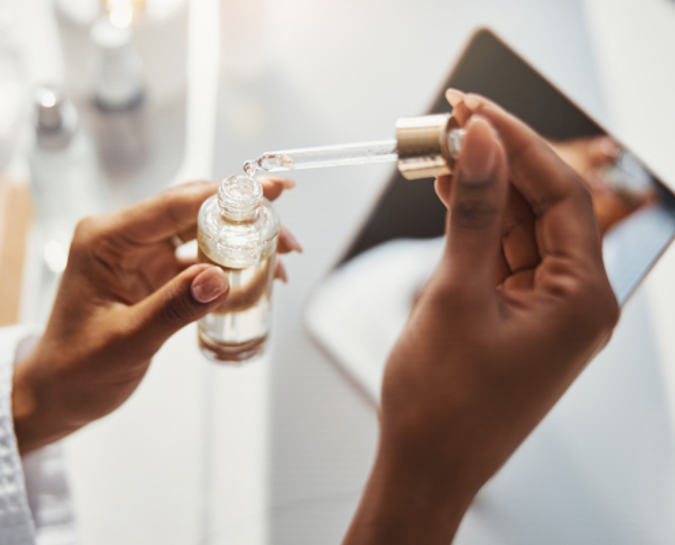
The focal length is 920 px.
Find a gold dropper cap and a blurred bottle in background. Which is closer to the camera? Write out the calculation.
Gold dropper cap: pixel (424, 146), depth ≈ 35.8 cm
Blurred bottle in background: pixel (60, 173), depth ≈ 51.4 cm
Depths: 35.8 < 51.4
Answer: gold dropper cap
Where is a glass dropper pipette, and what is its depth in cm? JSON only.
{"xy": [408, 150], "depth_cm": 35.9}
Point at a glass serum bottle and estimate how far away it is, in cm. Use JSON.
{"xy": [243, 266], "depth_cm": 38.9}
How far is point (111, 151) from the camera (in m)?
0.559
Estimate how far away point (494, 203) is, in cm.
35.0
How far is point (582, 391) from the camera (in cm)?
50.8
